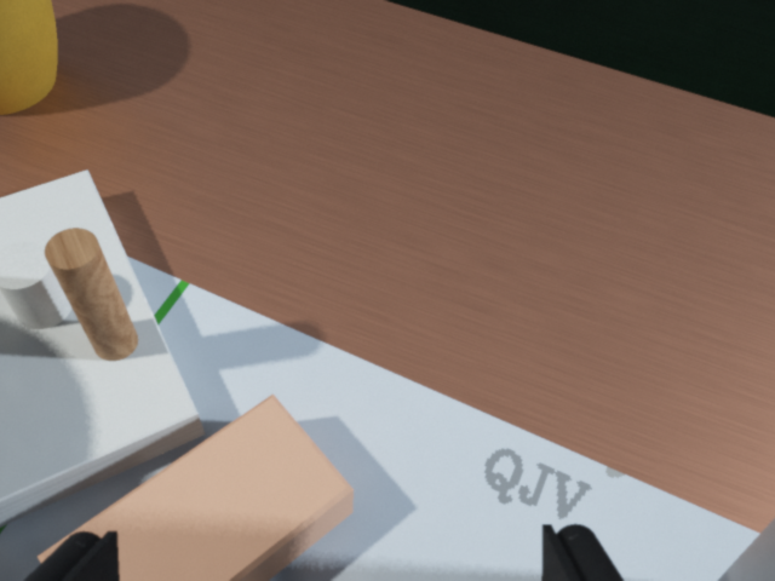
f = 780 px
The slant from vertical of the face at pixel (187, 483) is 90 deg.
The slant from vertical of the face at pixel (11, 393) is 90 deg.
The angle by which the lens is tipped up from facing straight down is 34 deg.
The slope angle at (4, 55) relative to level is 85 deg.
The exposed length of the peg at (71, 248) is 3.9 cm.
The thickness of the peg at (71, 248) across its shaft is 1.1 cm.
